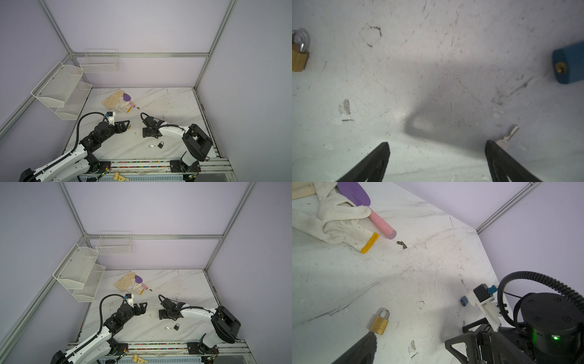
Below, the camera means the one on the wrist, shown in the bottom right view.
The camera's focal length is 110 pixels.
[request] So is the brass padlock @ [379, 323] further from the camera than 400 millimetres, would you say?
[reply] No.
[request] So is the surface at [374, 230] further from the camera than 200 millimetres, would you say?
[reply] Yes.
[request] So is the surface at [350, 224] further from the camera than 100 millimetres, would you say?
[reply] Yes.
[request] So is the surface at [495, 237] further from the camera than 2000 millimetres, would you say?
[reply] No.
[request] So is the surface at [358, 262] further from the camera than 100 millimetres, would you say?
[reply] Yes.
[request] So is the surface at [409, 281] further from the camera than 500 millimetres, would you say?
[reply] No.
